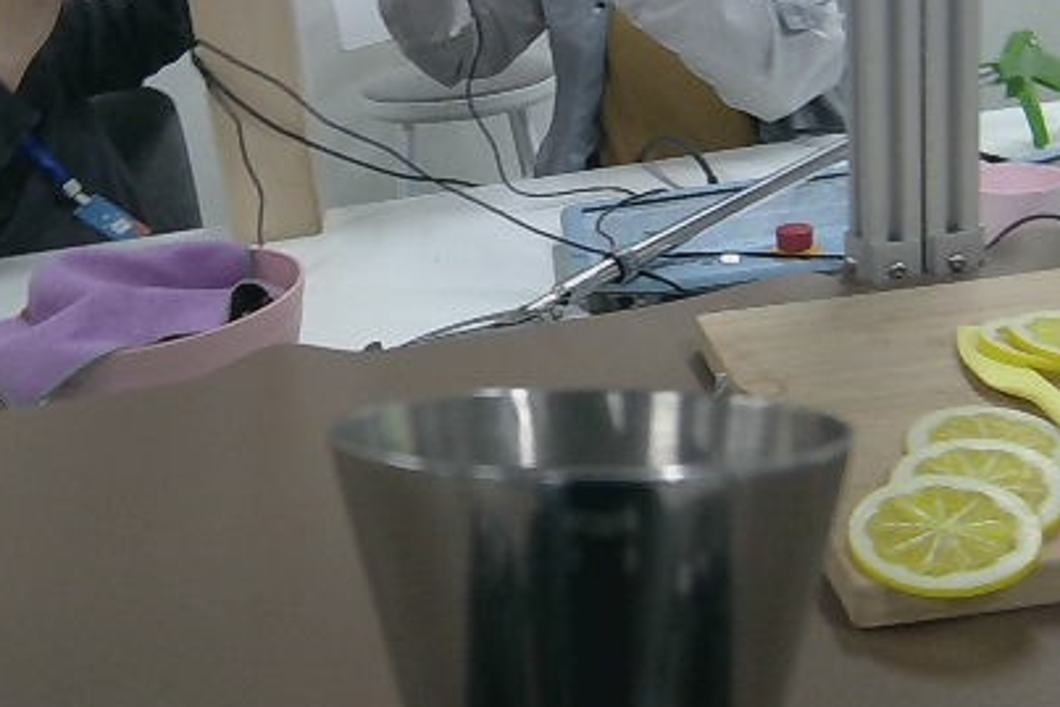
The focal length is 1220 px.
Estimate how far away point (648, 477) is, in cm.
14.1
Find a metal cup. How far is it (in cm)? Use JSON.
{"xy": [593, 561], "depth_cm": 14.3}
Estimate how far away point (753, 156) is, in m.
1.31
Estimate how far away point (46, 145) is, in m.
1.47
